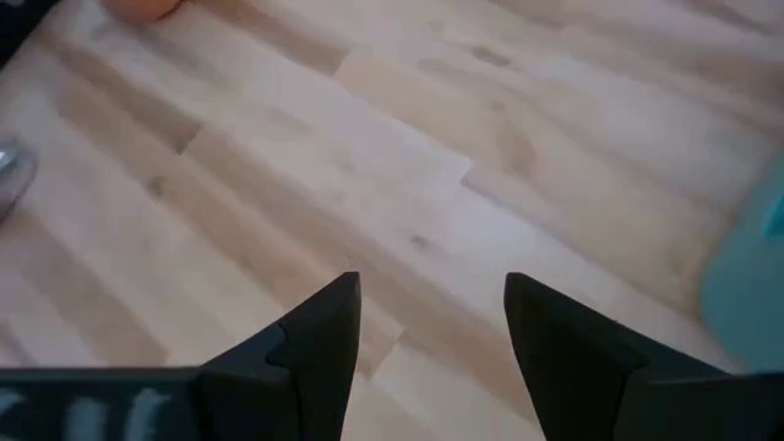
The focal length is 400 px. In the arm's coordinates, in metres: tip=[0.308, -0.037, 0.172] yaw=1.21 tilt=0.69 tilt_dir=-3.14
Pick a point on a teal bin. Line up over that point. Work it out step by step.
Teal bin: at (741, 289)
Spot straight below the gripper: (485, 317)
Error right in the image: about 0.137 m
Error up in the image: about 0.012 m
Image right, in the arm's axes = (cos(yaw), sin(yaw)) = (cos(1.21), sin(1.21)) = (0.353, 0.936)
Image up, in the arm's axes = (-sin(yaw), cos(yaw)) = (-0.936, 0.353)
Move = error right * image right + error up * image up = 0.137 * (0.353, 0.936) + 0.012 * (-0.936, 0.353) = (0.037, 0.132) m
New position = tip + move = (0.308, -0.037) + (0.037, 0.132) = (0.345, 0.095) m
Distance to move = sqrt(0.037^2 + 0.132^2) = 0.137 m
Already lined up (within 0.02 m)? 0.137 >= 0.02, so no
